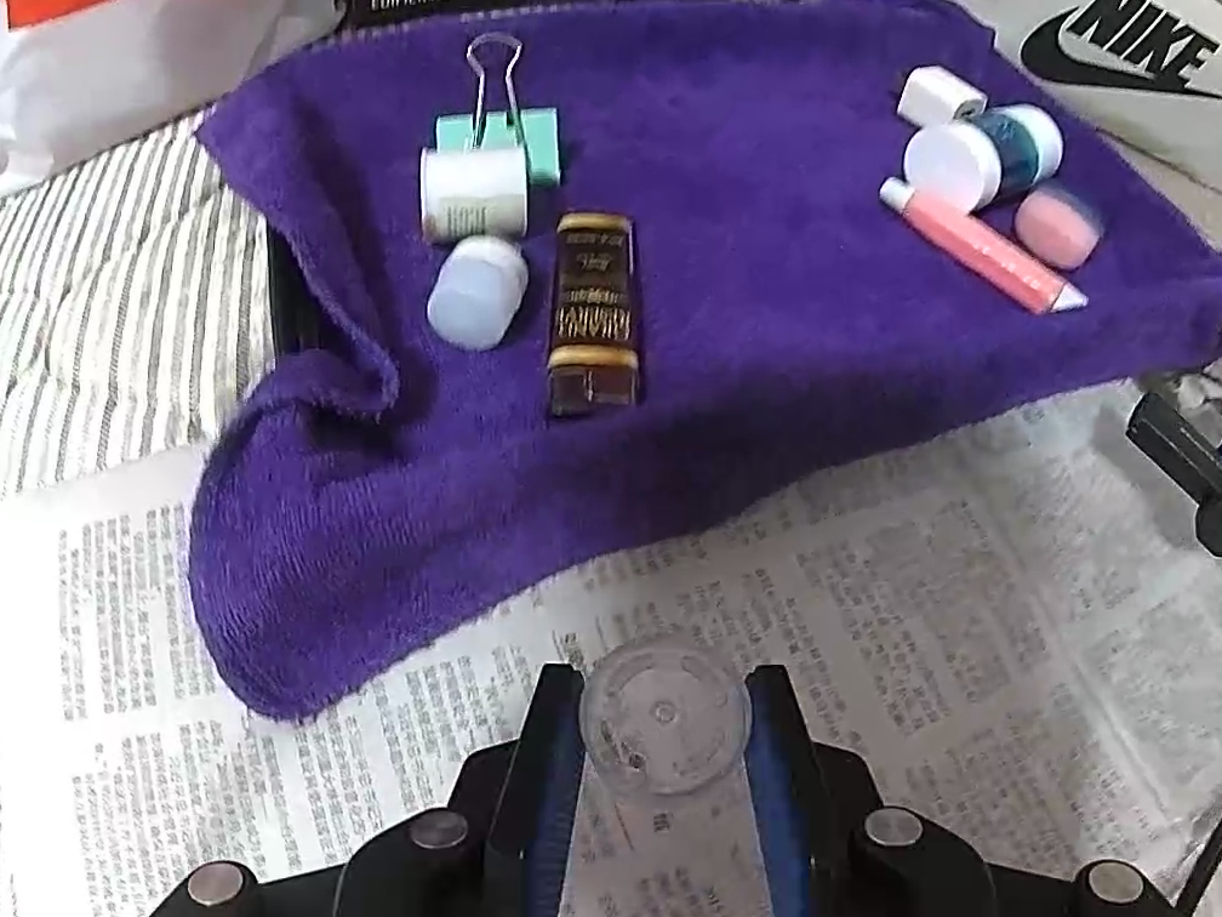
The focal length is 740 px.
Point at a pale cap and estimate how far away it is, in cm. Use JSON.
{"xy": [477, 290], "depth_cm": 18.0}
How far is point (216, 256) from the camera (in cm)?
21.2
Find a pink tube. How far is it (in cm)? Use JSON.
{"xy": [989, 257], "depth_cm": 23.3}
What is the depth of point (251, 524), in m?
0.130
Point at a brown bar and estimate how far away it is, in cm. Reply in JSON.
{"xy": [595, 312], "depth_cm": 19.2}
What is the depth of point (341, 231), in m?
0.187
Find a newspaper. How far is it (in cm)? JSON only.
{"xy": [977, 627], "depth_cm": 17.4}
